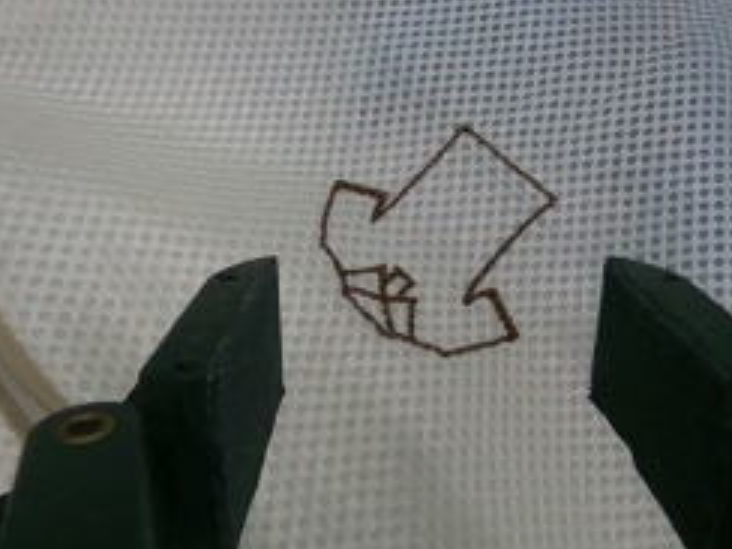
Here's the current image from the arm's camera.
nearer item, the spot at pixel x=640, y=175 vs the spot at pixel x=148, y=469 = the spot at pixel x=148, y=469
sensor-to-spot at pixel x=685, y=301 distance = 0.088 m
the spot at pixel x=133, y=295 vs the spot at pixel x=298, y=109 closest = the spot at pixel x=133, y=295
